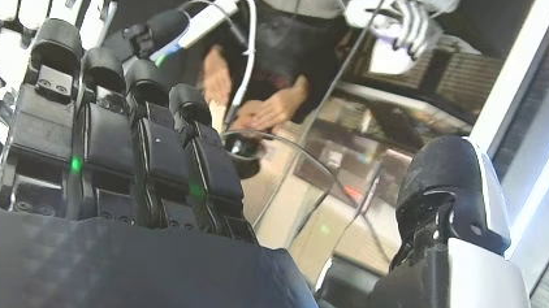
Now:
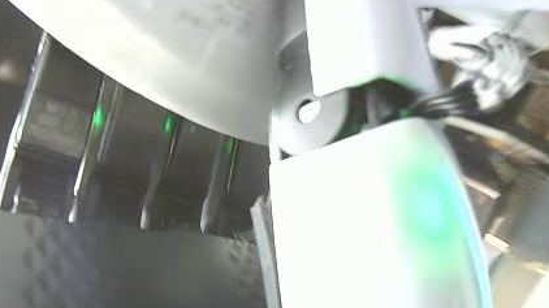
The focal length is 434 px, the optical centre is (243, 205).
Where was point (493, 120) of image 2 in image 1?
[412, 91]
